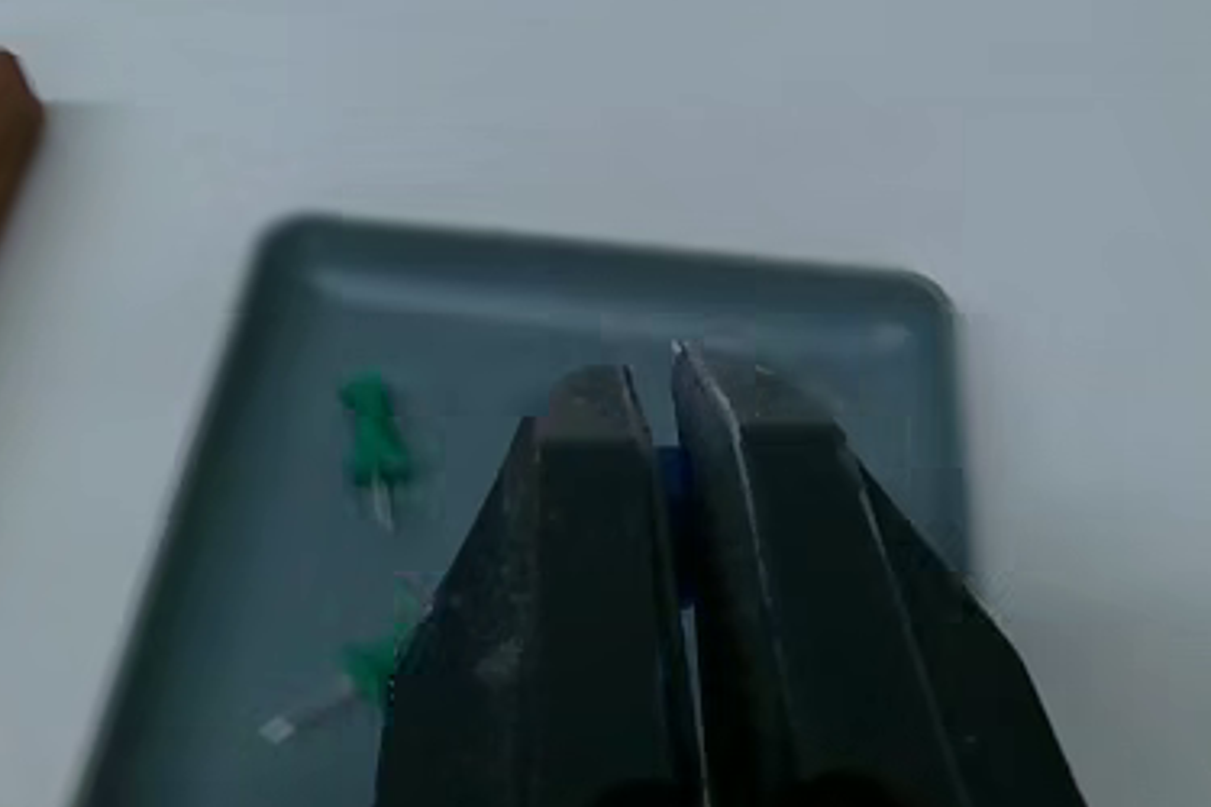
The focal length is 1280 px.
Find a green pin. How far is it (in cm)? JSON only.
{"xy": [379, 463], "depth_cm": 17.2}
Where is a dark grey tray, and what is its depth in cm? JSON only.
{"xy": [444, 308], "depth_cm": 18.9}
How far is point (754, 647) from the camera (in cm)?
6.5
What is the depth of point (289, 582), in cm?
16.3
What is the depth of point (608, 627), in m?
0.064
